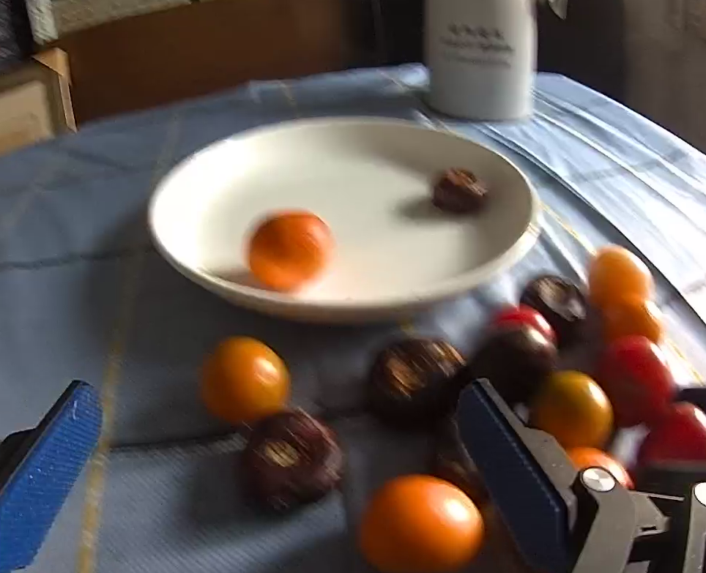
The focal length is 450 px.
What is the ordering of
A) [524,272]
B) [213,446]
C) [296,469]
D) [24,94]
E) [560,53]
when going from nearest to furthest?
[296,469] → [213,446] → [524,272] → [24,94] → [560,53]

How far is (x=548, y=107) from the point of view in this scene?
21.26 inches

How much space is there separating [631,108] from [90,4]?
71.72 inches

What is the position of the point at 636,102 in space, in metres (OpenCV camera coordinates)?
(1.087, -0.645, 1.334)

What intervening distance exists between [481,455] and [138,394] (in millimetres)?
170

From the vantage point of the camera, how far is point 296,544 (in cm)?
14.8

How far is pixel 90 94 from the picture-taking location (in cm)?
98.0

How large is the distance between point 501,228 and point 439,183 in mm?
57

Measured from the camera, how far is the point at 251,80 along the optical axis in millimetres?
1117

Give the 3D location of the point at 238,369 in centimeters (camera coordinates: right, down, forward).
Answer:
(-4.5, 3.4, 17.5)

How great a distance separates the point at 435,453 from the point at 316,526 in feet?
0.172

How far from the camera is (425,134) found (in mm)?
373

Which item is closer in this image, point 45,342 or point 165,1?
point 45,342

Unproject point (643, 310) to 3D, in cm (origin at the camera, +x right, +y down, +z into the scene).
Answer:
(14.9, 1.4, 19.5)

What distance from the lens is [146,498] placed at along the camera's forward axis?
0.158 m

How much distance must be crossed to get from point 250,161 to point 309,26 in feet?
3.098

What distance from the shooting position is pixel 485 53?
0.444 m

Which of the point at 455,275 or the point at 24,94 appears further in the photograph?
the point at 24,94

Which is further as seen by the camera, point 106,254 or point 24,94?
point 24,94

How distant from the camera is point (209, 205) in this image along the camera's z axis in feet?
1.023

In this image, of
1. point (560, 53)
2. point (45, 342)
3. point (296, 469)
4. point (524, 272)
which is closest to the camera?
point (296, 469)

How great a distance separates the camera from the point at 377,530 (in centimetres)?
13.0

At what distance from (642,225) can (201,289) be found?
0.342m
